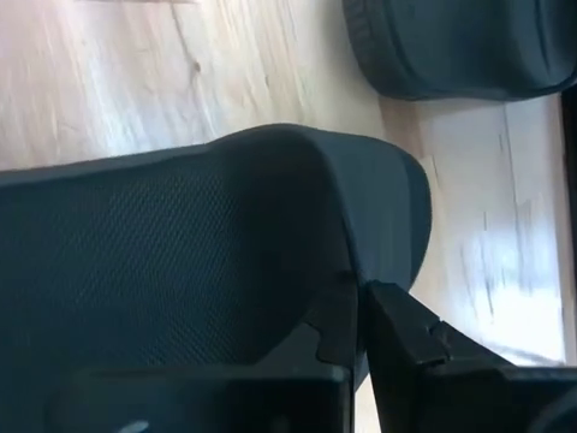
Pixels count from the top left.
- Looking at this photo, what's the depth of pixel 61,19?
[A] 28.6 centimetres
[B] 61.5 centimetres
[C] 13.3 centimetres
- C
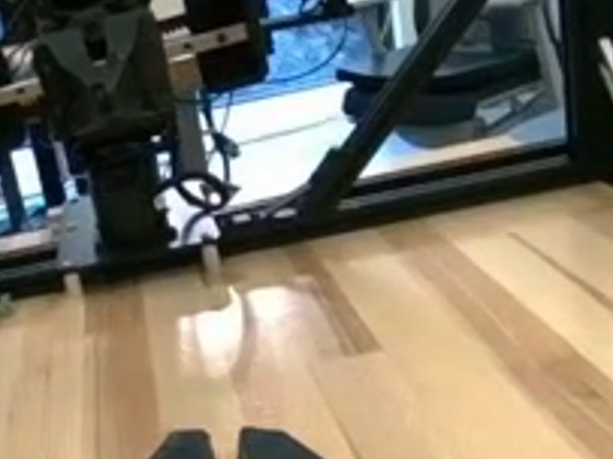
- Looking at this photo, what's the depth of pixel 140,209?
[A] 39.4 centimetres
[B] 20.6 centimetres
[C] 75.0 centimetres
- C
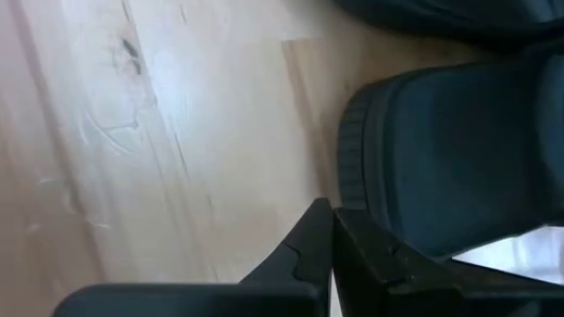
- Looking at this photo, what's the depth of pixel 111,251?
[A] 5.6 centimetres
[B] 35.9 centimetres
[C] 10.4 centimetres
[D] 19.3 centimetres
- C
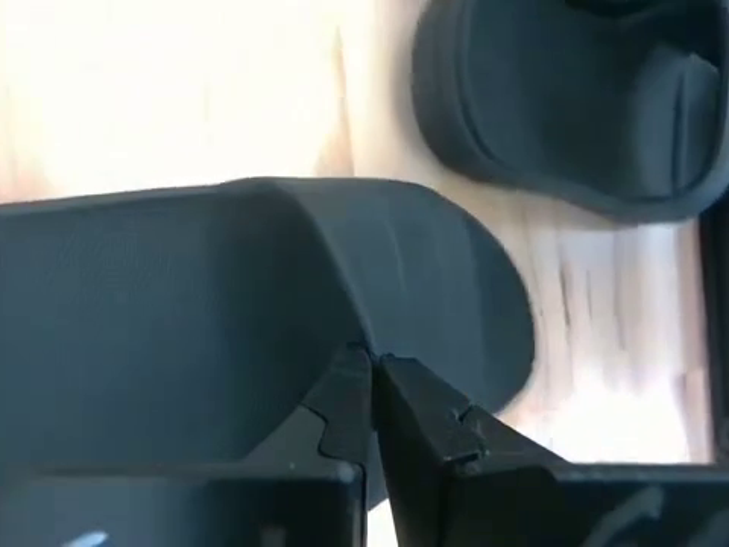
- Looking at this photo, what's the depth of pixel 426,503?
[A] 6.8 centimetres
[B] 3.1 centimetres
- A
